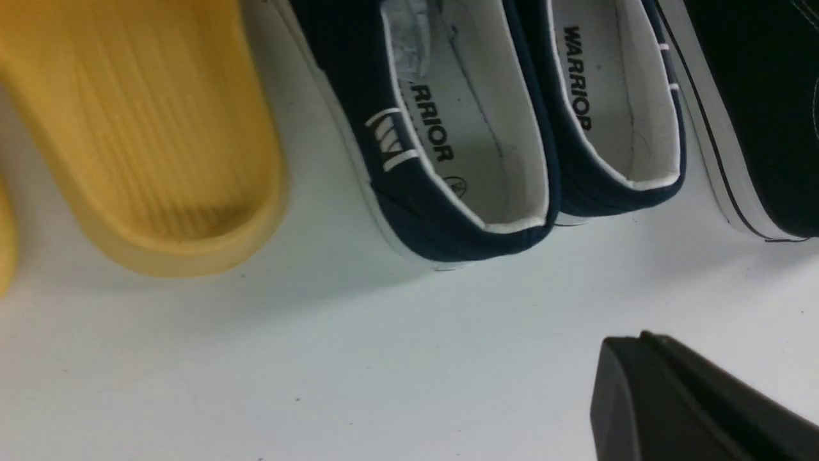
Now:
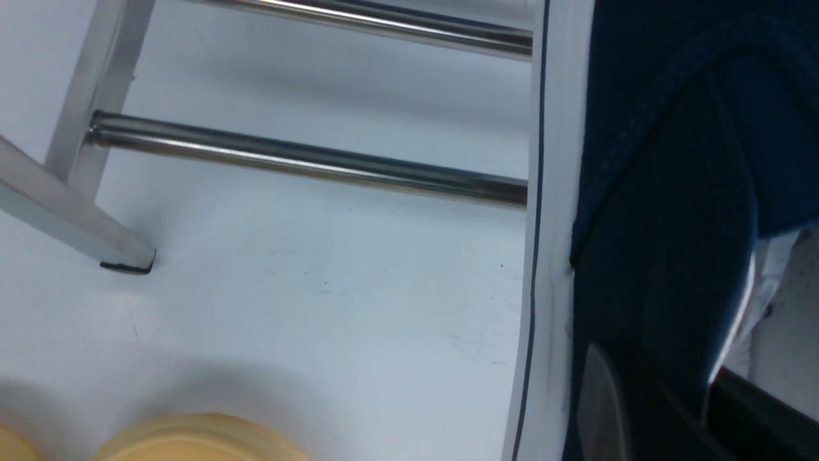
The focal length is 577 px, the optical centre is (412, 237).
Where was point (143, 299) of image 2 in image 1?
out of view
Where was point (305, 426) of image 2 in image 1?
out of view
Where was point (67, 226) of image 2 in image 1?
out of view
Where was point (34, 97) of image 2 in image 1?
out of view
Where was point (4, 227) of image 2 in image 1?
out of view
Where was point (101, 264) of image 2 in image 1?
out of view
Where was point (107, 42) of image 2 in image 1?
out of view
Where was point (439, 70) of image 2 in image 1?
out of view
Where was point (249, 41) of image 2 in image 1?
out of view
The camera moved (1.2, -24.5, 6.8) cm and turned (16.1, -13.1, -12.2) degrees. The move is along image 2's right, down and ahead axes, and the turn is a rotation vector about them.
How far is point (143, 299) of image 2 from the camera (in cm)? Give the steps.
Same point in image 1: out of view, so can't triangulate
Estimated depth: about 25.6 cm
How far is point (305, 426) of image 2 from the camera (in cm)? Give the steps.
Same point in image 1: out of view, so can't triangulate
Estimated depth: about 24.8 cm
